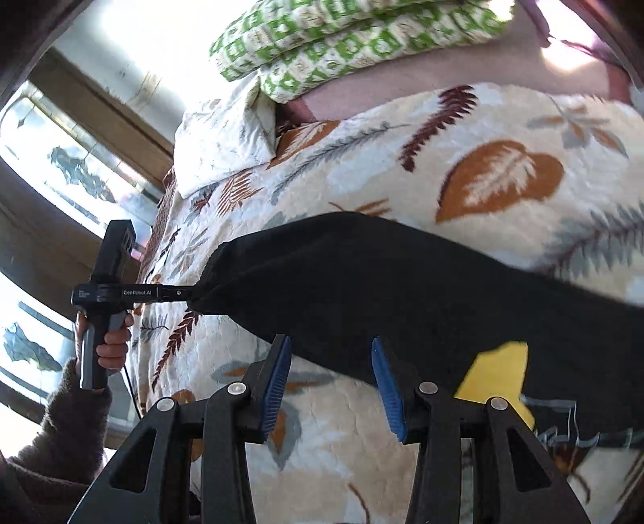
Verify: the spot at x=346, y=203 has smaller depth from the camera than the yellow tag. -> no
